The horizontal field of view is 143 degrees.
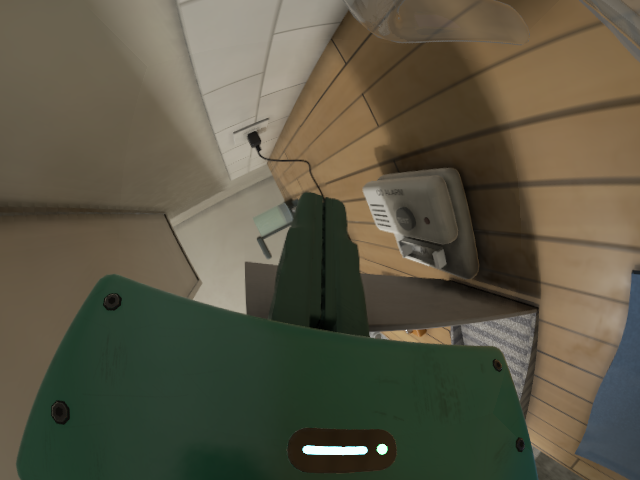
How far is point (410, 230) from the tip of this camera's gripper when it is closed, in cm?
11.8

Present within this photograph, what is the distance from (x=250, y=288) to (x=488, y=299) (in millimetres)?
187

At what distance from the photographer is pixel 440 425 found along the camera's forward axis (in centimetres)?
3.8

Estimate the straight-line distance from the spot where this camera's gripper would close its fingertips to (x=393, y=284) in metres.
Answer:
0.11

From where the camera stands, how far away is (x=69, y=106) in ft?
0.40

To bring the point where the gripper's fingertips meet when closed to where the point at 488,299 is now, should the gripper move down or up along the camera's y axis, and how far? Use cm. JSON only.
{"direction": "down", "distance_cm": 7.5}

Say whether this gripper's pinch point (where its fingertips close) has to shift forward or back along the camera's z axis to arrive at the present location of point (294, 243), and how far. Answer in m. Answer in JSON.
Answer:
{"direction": "back", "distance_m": 0.056}

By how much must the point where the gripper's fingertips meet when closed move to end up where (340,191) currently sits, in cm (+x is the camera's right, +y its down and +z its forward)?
(3.8, -6.3, 31.2)

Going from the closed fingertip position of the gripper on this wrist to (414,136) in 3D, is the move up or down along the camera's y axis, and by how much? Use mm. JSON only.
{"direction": "up", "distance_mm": 74}

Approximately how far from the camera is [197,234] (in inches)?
61.73

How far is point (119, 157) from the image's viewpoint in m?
0.28

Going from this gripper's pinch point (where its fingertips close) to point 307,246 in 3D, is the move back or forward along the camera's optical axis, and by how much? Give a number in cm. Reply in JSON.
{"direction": "back", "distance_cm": 5.6}

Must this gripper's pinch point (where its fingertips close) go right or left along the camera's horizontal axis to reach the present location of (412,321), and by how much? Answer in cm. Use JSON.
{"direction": "right", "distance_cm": 4.5}

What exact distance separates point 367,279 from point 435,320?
0.10m

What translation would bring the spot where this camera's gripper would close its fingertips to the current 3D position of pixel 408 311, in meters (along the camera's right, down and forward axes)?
(0.049, 0.064, -0.015)

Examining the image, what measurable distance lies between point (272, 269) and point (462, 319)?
0.14m

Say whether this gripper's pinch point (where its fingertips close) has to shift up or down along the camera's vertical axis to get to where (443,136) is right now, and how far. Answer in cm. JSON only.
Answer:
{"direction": "up", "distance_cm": 6.3}

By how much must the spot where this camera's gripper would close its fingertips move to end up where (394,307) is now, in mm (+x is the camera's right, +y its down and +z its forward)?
(42, 62, -10)

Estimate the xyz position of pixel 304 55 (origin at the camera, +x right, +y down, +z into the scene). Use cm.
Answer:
(-1.9, -22.5, 25.5)

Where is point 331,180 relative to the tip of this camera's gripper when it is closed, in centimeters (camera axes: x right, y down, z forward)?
(2.2, -8.6, 32.5)
